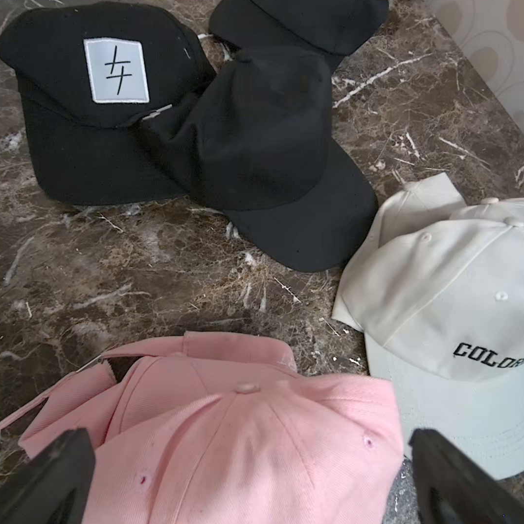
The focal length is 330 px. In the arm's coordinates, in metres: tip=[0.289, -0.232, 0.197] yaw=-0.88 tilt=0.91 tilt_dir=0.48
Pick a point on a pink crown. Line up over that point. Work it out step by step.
Pink crown: pixel (240, 479)
Where the gripper would land: (210, 430)
Gap right in the image ≈ 0.012 m
Gap up in the image ≈ -0.017 m
Image right, in the arm's axes = (cos(yaw), sin(yaw)) = (cos(-0.88), sin(-0.88)) = (0.637, -0.771)
Image up, in the arm's axes = (-sin(yaw), cos(yaw)) = (0.771, 0.637)
Move = gap right * image right + gap up * image up = 0.012 * (0.637, -0.771) + (-0.017) * (0.771, 0.637) = (-0.005, -0.020) m
Target = tip + move = (0.289, -0.232) + (-0.005, -0.020) = (0.284, -0.252) m
Length of the move = sqrt((-0.005)^2 + (-0.020)^2) = 0.021 m
Lined up already (within 0.02 m)? 0.021 >= 0.02, so no
